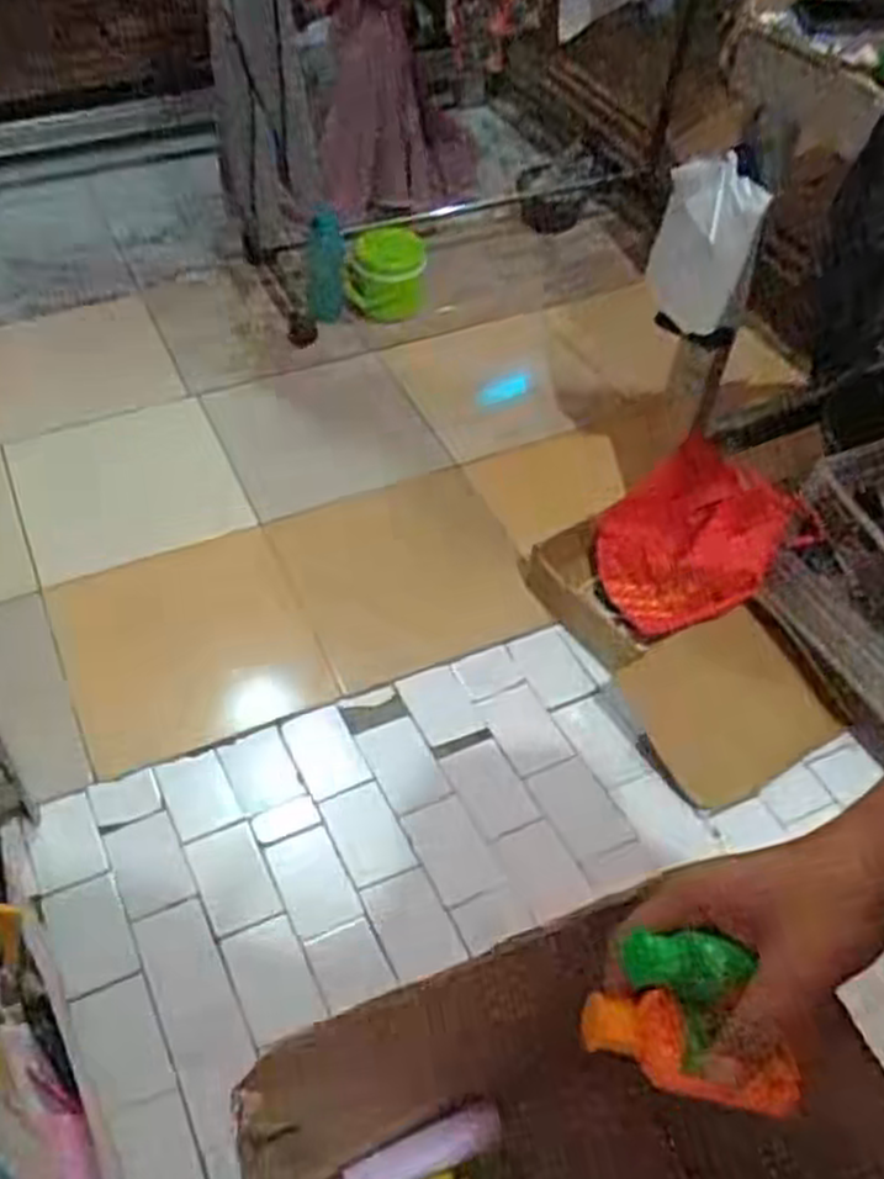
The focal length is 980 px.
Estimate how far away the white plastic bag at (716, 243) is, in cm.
135.4
